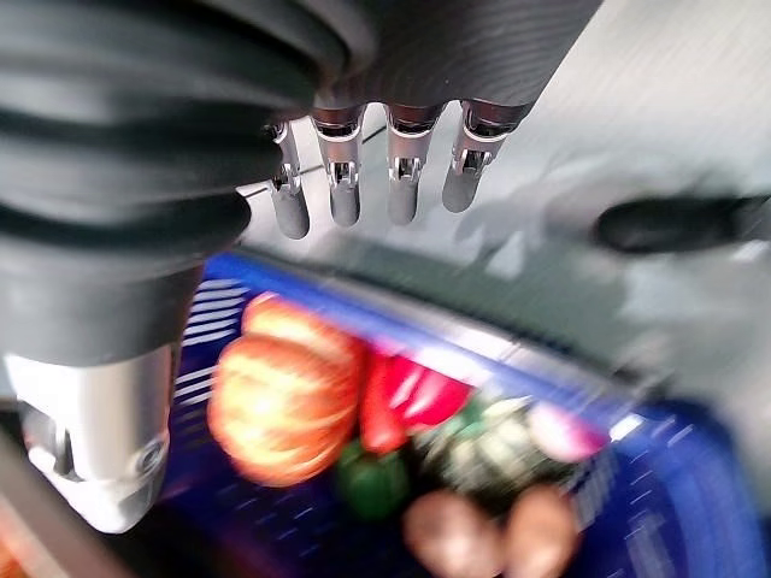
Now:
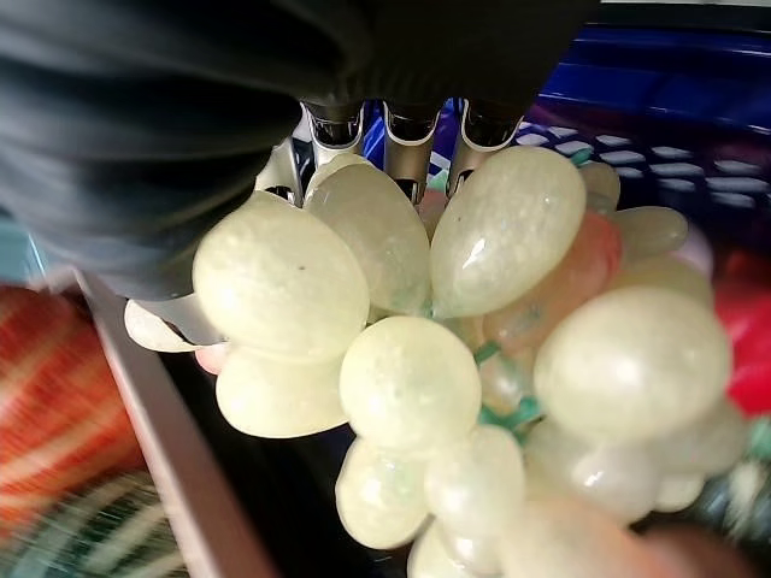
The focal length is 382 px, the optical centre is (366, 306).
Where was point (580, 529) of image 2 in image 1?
out of view
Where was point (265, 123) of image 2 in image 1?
on the gripper
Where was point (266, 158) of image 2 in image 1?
on the gripper
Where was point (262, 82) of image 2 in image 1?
on the gripper
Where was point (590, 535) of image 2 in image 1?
out of view
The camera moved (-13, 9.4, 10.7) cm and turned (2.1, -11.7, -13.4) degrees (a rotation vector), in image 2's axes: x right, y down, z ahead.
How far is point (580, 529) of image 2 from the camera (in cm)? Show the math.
Match in image 1: out of view, so can't triangulate
Estimated depth ≈ 7.8 cm
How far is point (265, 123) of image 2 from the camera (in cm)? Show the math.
Match in image 1: it moves with the camera, so can't triangulate
Estimated depth ≈ 6.1 cm
